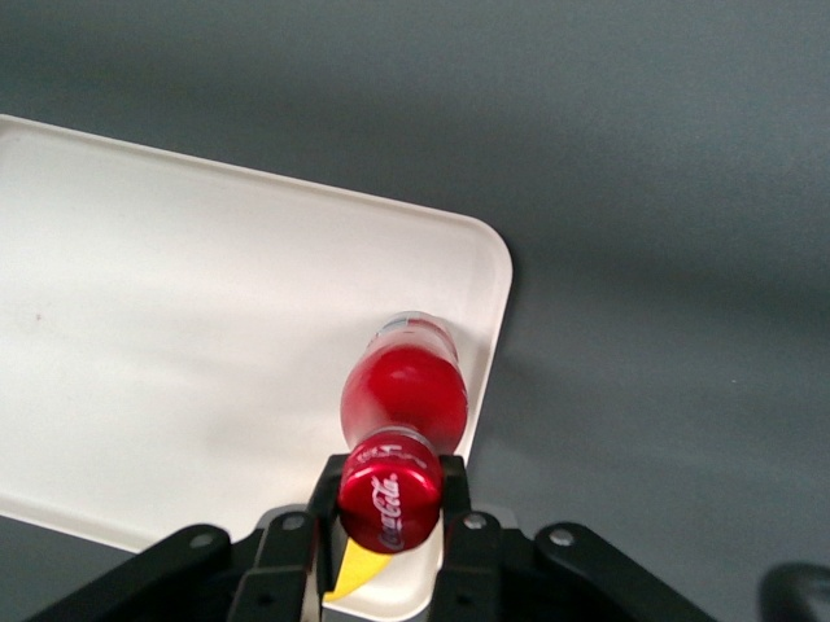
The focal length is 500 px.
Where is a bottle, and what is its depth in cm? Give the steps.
Location: (405, 394)
Endpoints: (343, 431), (462, 434)
Apparent size = √((462 − 343)² + (434 − 431)²) = 119 px
Actual size ≈ 4.4 cm
Depth = focal length × actual size / apparent size = 500 × 4.4 / 119 = 18.5 cm
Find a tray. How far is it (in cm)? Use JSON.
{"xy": [195, 303], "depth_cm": 32.4}
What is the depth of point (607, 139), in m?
0.302
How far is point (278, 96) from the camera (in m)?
0.314
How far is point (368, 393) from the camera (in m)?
0.177
